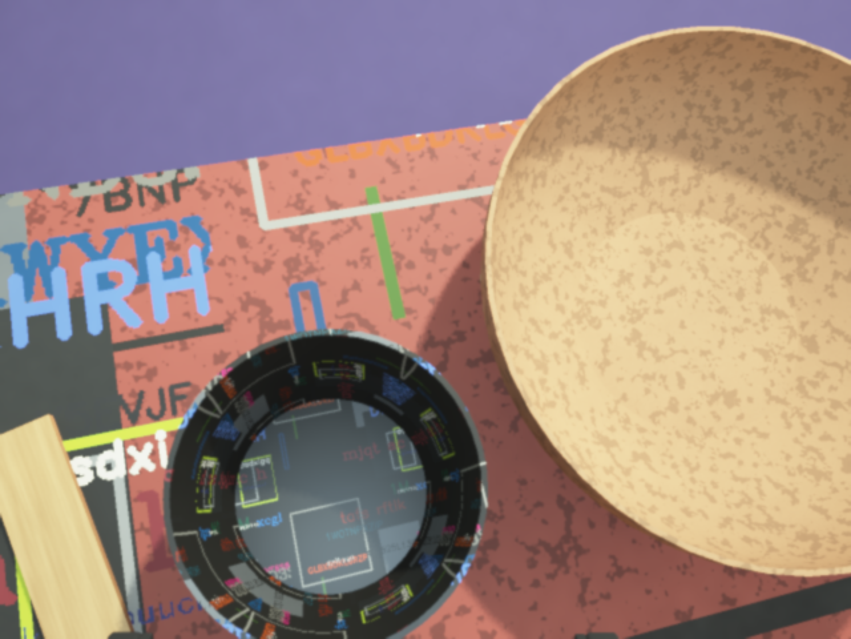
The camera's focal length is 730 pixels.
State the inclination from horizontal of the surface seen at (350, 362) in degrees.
82
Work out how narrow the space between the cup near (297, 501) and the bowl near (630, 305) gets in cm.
1.6
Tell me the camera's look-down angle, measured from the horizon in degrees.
73
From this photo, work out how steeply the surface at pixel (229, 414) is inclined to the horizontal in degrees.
82
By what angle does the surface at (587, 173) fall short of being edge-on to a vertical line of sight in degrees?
56
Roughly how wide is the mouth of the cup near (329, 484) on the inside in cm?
7.7
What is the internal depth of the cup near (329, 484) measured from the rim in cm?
5.4
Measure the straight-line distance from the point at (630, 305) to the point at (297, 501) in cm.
13.4
